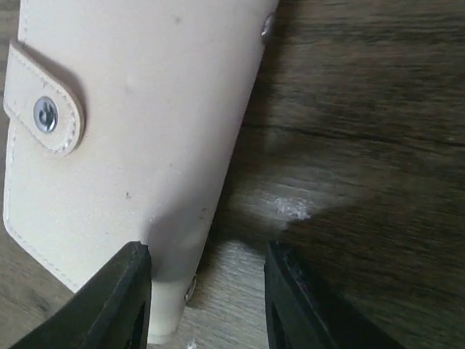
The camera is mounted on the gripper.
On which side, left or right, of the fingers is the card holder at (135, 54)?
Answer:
left
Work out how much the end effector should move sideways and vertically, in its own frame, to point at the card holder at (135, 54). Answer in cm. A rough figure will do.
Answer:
2 left / 5 up
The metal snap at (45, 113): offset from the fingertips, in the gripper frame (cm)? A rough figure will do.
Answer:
5 left / 3 up / 3 forward
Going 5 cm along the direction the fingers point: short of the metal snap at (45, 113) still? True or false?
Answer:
false
